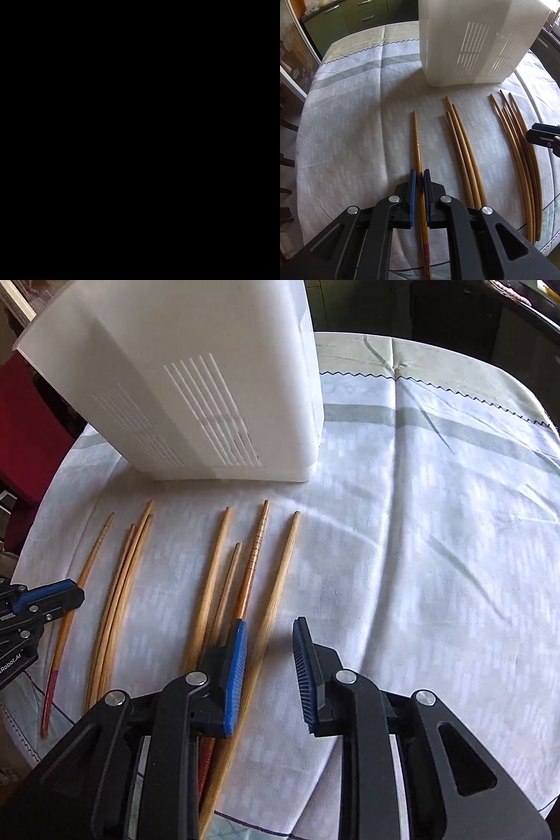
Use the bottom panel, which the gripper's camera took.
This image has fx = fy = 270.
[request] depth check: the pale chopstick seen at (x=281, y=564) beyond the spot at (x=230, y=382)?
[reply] Yes.
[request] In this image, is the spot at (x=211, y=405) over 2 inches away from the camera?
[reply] Yes.
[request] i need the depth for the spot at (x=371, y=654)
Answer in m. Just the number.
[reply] 0.121
